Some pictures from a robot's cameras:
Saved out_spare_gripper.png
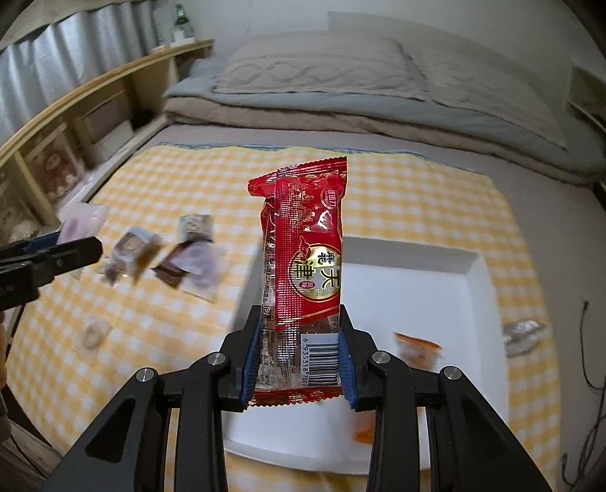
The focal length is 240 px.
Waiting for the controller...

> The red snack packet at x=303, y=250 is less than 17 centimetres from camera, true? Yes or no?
yes
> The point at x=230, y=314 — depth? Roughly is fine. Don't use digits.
thirty-one centimetres
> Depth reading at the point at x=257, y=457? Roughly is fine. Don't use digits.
seventeen centimetres
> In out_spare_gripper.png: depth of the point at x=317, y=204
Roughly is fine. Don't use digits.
eleven centimetres
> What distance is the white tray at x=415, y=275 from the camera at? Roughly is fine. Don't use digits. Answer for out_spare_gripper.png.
thirty-four centimetres
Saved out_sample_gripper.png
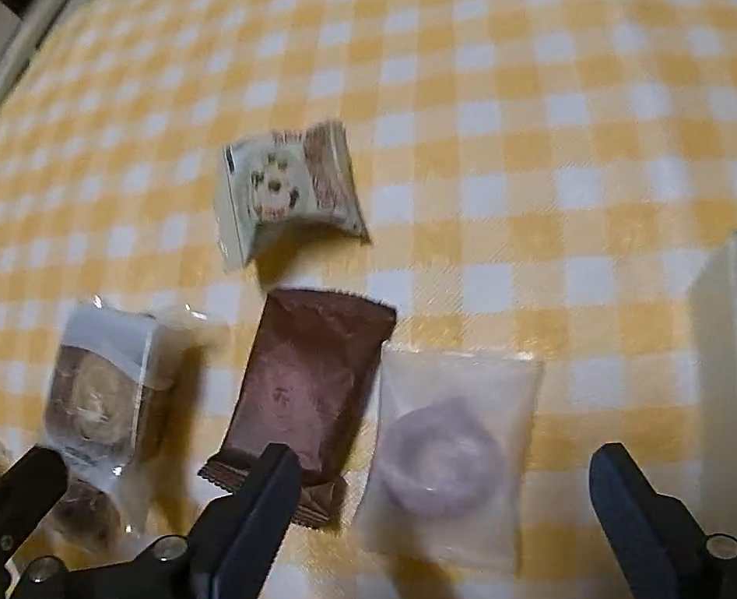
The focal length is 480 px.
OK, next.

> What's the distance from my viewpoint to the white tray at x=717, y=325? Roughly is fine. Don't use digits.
thirteen centimetres
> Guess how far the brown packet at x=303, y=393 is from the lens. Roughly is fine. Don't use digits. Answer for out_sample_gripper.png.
eighteen centimetres
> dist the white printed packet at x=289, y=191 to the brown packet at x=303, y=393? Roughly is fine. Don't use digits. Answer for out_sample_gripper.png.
eight centimetres
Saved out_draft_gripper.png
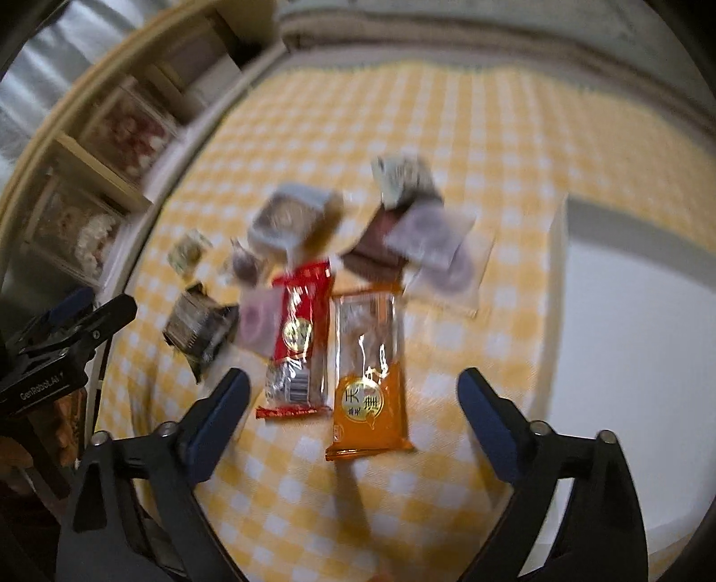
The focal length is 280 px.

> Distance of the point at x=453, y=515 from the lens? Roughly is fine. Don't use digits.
sixteen centimetres
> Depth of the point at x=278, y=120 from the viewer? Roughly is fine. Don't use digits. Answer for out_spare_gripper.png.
seventy-three centimetres
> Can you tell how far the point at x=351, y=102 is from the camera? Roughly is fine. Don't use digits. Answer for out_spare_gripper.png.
sixty-seven centimetres
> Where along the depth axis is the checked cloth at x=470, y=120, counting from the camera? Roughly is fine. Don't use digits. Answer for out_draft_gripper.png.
twenty-eight centimetres
